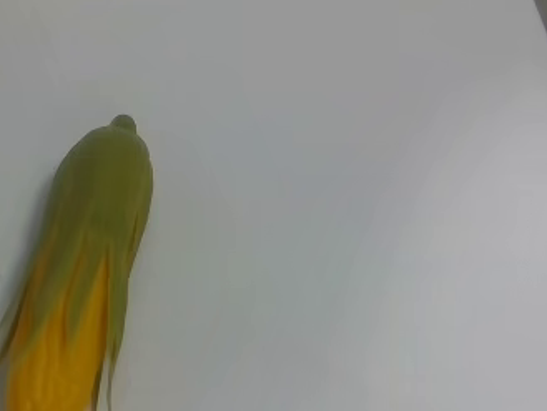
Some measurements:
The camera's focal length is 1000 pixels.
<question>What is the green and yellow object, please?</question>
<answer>A toy corn cob in its husk</answer>
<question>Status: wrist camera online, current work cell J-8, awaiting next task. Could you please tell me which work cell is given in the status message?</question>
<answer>The current work cell is J-8.</answer>
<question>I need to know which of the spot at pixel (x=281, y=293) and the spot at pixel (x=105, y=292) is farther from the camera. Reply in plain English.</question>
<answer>The spot at pixel (x=281, y=293) is deeper.</answer>
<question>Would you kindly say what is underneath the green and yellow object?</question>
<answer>A plain whitish-grey surface</answer>
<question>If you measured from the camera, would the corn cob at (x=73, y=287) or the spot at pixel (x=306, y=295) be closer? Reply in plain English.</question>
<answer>It's the corn cob at (x=73, y=287).</answer>
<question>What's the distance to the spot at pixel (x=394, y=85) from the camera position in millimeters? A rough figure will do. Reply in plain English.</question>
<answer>Close to 611 millimeters.</answer>
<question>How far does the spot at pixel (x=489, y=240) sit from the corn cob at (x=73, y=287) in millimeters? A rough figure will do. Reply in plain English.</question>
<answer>Looks like 227 millimeters.</answer>
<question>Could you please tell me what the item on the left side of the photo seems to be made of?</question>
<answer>It seems to be made of smooth plastic.</answer>
